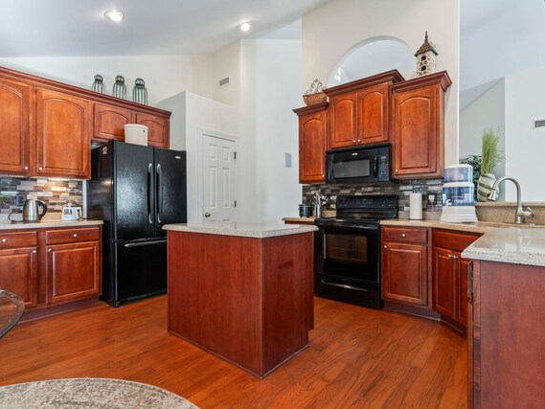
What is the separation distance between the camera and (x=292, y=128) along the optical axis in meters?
5.65

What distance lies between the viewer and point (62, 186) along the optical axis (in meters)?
3.51

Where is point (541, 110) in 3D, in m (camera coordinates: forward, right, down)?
(4.93, 4.27, -1.49)

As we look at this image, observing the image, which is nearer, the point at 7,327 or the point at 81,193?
the point at 7,327

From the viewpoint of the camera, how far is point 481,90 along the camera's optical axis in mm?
5876

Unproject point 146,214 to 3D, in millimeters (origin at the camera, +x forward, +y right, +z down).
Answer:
(3449, -1440, 108)

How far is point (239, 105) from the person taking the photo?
477cm

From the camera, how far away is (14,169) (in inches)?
115

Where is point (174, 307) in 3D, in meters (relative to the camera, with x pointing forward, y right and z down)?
(2.46, -0.79, 0.84)

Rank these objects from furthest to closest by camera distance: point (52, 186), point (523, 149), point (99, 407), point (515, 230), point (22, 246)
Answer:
point (523, 149)
point (52, 186)
point (22, 246)
point (515, 230)
point (99, 407)

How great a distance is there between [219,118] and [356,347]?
11.5ft

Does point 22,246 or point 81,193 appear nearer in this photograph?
point 22,246

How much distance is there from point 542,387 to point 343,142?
291 centimetres

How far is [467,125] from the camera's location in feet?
20.6

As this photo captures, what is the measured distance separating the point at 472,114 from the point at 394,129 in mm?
4094

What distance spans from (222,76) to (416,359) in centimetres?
460

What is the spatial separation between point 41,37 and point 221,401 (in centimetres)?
364

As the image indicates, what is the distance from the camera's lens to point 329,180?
12.1 ft

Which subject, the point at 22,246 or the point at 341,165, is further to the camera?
the point at 341,165

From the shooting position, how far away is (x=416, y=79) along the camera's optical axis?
10.2 feet

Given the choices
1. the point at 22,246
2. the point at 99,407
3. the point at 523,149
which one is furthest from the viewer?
the point at 523,149

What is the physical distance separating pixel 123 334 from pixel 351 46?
4090 millimetres

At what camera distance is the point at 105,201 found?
130 inches
